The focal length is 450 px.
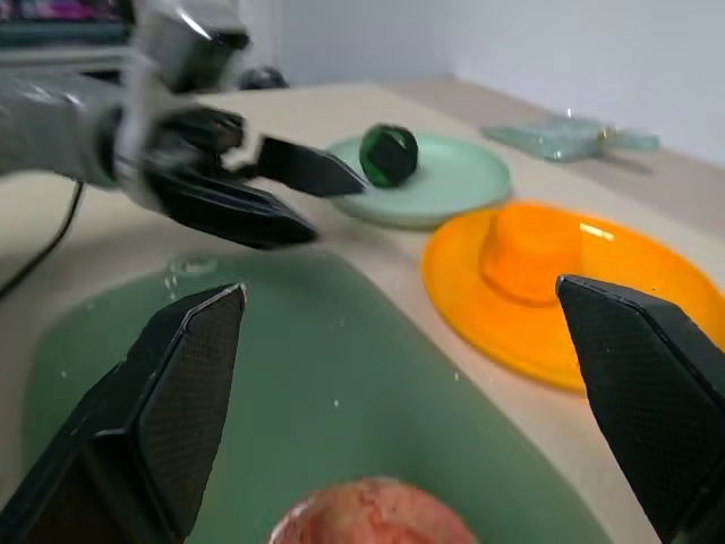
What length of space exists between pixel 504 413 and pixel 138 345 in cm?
21.0

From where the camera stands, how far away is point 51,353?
0.839 feet

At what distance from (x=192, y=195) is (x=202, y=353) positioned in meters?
0.16

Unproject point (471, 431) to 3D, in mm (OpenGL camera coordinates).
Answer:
(58, -80, -223)

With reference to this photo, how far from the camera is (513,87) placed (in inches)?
29.57

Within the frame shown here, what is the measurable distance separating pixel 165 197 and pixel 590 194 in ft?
1.36

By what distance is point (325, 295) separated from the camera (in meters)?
0.31

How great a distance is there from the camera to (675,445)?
0.07 m

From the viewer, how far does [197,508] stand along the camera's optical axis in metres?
0.07

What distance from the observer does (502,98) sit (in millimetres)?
766

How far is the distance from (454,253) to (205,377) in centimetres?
29.1

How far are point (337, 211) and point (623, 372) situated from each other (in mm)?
351

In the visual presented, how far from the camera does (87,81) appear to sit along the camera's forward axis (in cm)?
25.0

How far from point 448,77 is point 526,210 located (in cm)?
66.5

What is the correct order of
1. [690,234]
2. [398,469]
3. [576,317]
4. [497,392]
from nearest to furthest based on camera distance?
[576,317] → [398,469] → [497,392] → [690,234]

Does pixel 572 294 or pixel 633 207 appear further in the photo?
pixel 633 207

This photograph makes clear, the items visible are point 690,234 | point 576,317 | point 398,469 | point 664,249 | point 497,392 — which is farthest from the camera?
point 690,234

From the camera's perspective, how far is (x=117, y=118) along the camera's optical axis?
24.0 cm

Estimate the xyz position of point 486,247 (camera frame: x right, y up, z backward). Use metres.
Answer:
(0.089, 0.016, -0.307)

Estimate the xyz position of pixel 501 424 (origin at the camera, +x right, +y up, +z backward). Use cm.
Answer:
(7.4, -7.8, -22.7)

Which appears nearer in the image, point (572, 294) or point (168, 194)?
point (572, 294)

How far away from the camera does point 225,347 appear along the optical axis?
0.09 metres
